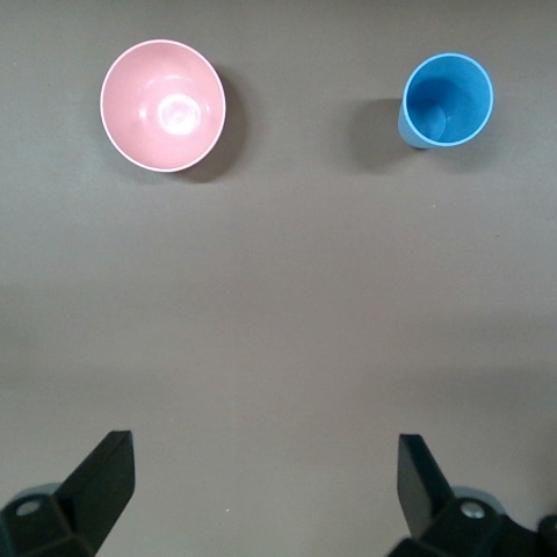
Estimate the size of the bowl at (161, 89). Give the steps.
Actual span ≈ 13.5 cm
Edges: (162, 40), (162, 171)
Apparent span = 171 - 40 = 131 px
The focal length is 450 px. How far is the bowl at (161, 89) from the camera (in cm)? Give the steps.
Depth = focal length × actual span / apparent span = 450 × 13.5 / 131 = 46.4 cm
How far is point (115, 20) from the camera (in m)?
0.51
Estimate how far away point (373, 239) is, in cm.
53.8
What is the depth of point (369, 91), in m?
0.52
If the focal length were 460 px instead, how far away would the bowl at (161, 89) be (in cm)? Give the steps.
Depth = focal length × actual span / apparent span = 460 × 13.5 / 131 = 47.4 cm
